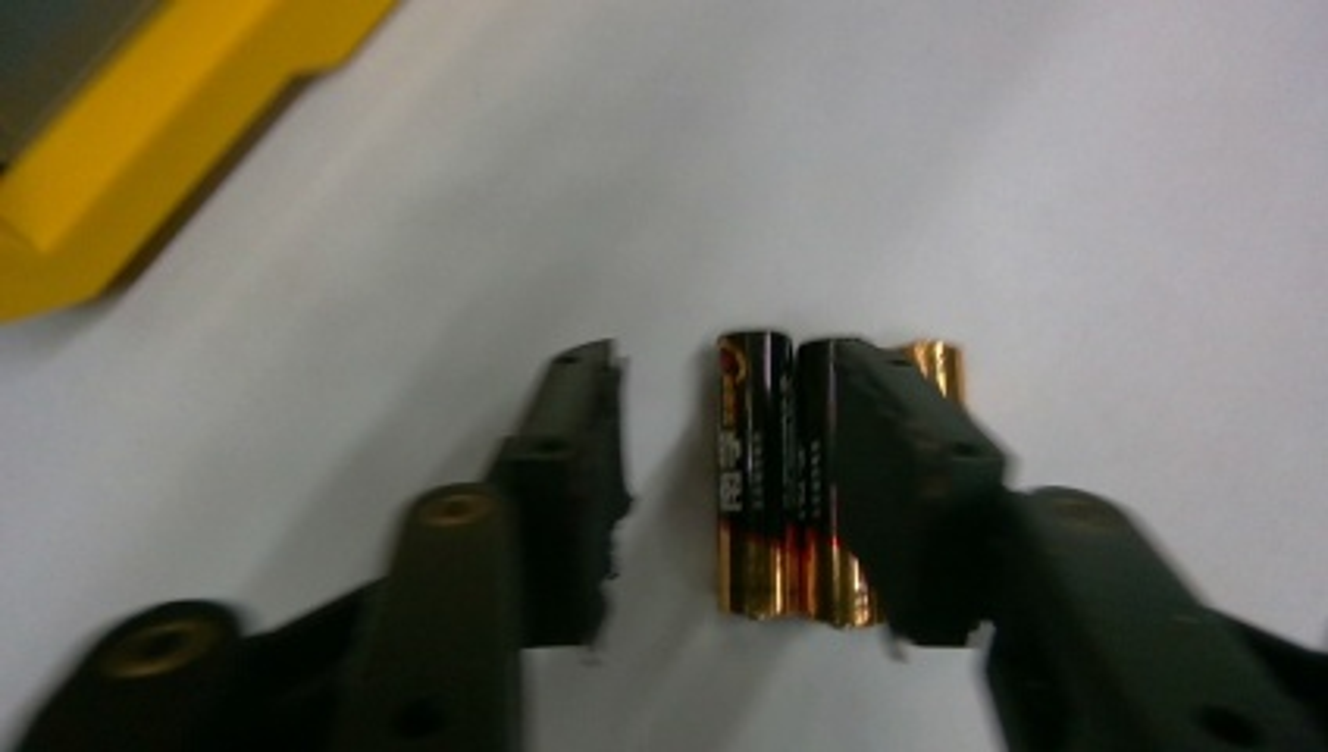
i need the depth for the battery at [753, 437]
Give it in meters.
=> I'd say 0.114 m.
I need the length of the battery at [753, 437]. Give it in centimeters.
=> It's about 4.9 cm long.
